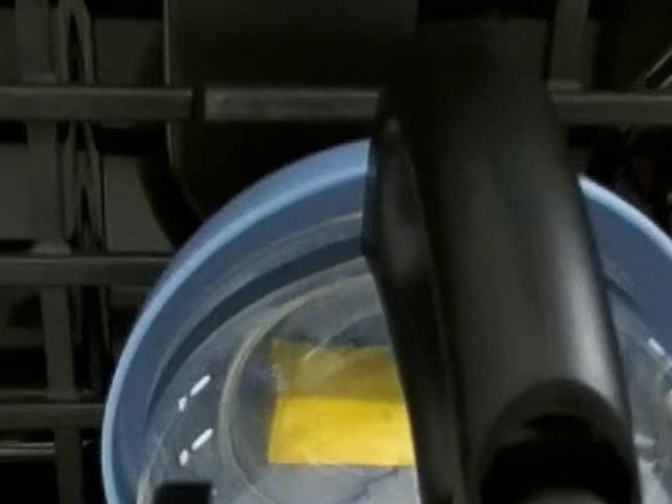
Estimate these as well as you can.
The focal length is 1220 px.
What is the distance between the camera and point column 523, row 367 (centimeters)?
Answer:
approximately 16.5 cm
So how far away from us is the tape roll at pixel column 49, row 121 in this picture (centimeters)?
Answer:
no tape roll in view
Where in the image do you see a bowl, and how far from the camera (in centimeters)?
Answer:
column 272, row 213, 30.2 cm
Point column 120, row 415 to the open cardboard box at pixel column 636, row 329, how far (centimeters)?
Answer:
not in the image
